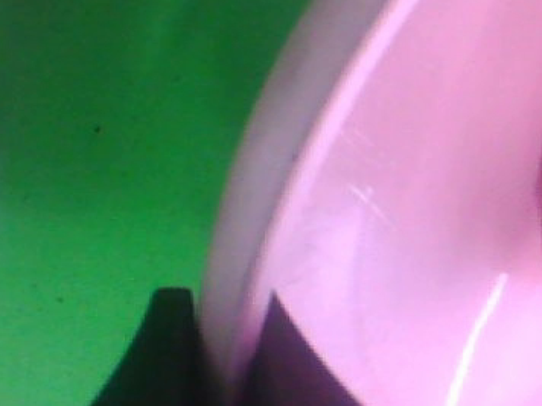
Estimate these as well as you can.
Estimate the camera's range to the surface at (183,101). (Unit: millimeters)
The camera is 185 millimeters from the surface at (183,101).

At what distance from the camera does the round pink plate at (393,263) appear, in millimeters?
Maybe 135 millimeters.

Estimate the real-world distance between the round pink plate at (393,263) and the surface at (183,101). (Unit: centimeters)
Straight line: 7.4 centimeters.

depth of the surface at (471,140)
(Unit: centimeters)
Roughly 13.9 centimeters.

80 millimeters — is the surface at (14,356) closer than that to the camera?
nope

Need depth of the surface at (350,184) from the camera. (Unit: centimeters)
It's 12.1 centimeters away.

